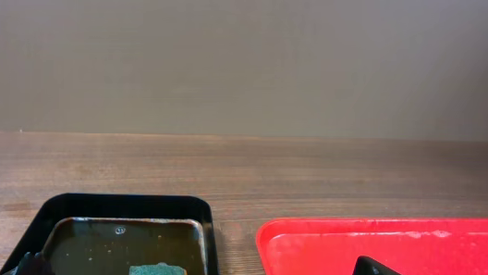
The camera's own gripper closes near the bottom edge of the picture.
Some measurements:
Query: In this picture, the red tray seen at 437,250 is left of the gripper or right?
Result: Right.
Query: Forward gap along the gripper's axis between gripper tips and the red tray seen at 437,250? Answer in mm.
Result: 213 mm.
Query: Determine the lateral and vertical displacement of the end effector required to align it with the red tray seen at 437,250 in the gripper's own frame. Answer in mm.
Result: 288 mm to the right / 180 mm down.
